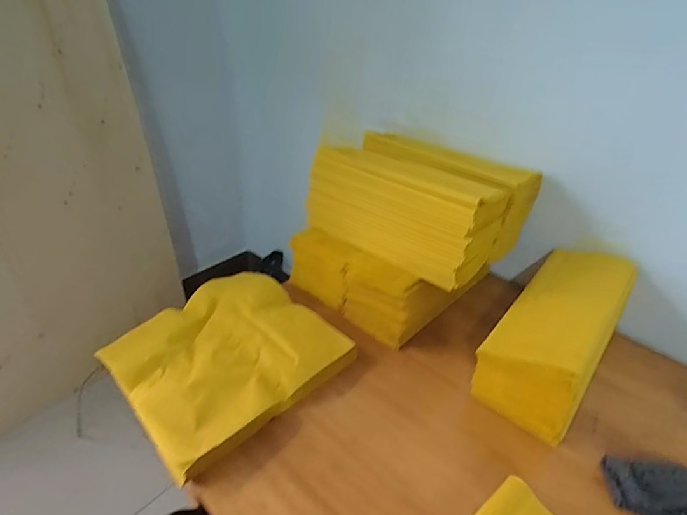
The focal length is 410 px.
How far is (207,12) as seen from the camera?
1100mm

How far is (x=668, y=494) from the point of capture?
0.473 meters

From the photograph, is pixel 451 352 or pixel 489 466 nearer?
pixel 489 466

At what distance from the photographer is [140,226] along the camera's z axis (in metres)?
1.093

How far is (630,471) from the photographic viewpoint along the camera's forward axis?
0.489 metres

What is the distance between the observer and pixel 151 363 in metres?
0.576

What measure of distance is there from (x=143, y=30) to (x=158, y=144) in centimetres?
26.6

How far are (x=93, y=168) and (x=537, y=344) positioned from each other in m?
0.988

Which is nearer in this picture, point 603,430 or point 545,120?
point 603,430

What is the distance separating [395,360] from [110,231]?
2.636 ft

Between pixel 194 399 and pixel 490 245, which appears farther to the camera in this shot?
pixel 490 245

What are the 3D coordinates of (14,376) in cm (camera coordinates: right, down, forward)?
(-75.1, 27.2, 94.2)

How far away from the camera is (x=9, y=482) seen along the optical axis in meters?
0.967

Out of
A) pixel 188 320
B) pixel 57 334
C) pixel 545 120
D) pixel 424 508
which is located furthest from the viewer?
pixel 545 120

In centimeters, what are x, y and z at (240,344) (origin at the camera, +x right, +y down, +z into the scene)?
(-15.3, 12.9, 61.3)

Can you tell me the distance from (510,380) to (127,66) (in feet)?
3.482

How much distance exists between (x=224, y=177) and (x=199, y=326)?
2.595 feet

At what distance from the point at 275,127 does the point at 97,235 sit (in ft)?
2.059

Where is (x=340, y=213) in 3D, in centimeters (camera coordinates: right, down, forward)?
(-0.5, -7.6, 70.8)

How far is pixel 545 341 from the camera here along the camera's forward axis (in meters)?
0.510

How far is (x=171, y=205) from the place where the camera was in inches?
46.60

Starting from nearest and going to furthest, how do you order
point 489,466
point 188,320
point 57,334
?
point 489,466 < point 188,320 < point 57,334

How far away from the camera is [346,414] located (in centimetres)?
56.6
